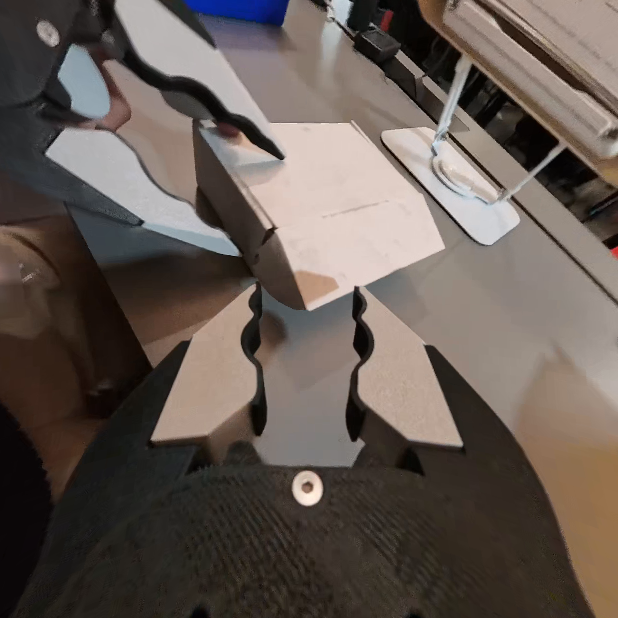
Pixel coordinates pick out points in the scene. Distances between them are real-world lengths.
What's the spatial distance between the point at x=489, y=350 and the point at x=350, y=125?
0.258 metres

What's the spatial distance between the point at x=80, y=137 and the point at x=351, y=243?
0.143 metres

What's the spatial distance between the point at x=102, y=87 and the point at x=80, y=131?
0.042 metres

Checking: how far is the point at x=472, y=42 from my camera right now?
0.254 metres

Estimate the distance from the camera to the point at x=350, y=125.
0.250 metres

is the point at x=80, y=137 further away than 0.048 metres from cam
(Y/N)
Y

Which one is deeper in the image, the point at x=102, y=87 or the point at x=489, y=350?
The point at x=489, y=350

